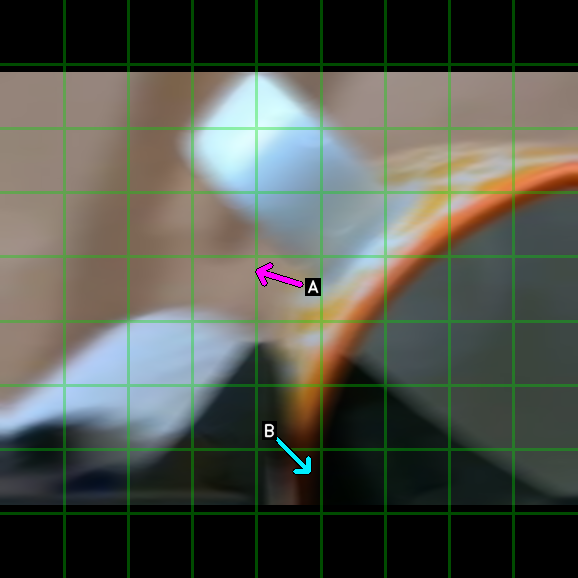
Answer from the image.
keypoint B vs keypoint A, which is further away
keypoint A
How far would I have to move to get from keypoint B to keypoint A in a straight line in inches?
8.4
